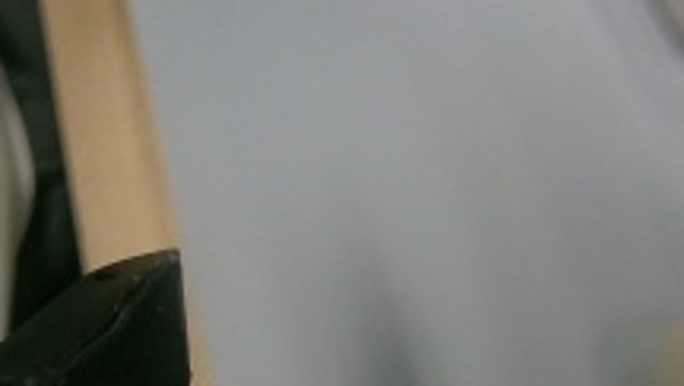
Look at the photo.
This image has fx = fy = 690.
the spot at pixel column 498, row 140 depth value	20 cm.
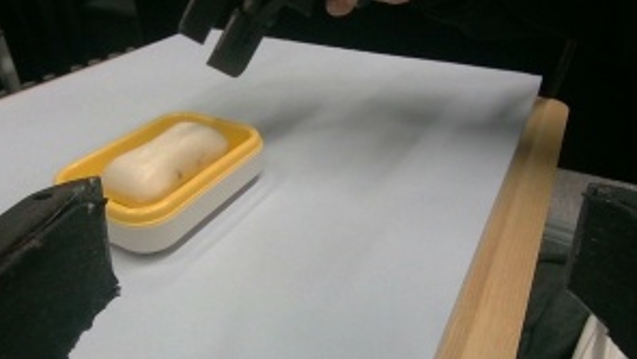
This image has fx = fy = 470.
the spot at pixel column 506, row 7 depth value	36 cm.
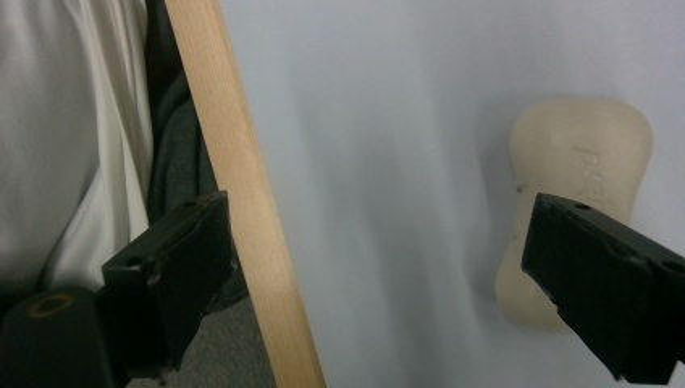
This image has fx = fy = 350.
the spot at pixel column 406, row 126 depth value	16 cm.
